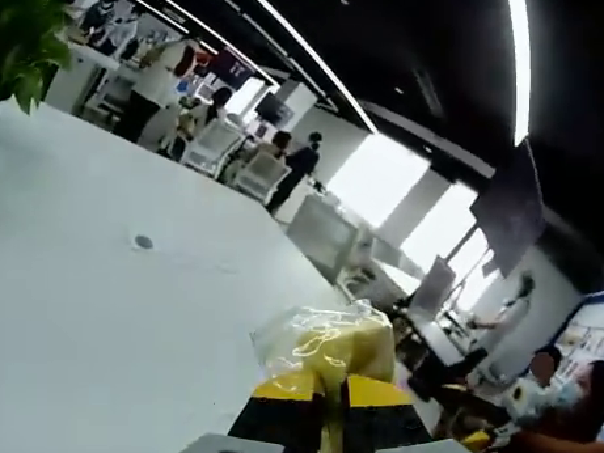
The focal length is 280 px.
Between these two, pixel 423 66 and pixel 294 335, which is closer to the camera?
pixel 294 335

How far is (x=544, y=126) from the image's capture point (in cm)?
161.5

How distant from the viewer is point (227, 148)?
236.2 centimetres

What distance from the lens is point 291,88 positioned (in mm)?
5256

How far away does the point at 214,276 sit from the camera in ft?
1.720

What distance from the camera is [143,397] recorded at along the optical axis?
22.3 cm

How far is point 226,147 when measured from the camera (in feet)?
7.719

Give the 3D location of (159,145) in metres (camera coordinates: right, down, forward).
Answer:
(-1.456, -0.819, 2.462)

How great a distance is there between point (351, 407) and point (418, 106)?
13.106 ft

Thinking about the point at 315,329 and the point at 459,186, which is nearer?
the point at 315,329

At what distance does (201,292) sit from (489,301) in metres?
3.867

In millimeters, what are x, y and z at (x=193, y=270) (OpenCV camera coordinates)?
(-206, 80, 492)

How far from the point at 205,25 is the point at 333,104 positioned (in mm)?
3284

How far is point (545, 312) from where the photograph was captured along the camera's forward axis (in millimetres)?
2512

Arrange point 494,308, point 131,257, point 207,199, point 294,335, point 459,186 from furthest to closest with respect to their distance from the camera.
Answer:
point 459,186, point 494,308, point 207,199, point 131,257, point 294,335

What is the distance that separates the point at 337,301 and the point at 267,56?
6.118m

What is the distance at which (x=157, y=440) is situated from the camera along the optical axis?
0.618 feet

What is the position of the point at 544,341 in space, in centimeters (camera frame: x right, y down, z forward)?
(317.7, 149.9, 238.6)

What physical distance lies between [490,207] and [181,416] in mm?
916

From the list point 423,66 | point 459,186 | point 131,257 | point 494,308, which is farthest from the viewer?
point 459,186

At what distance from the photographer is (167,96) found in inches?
81.34

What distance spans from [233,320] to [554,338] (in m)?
3.917

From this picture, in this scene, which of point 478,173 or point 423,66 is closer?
point 423,66
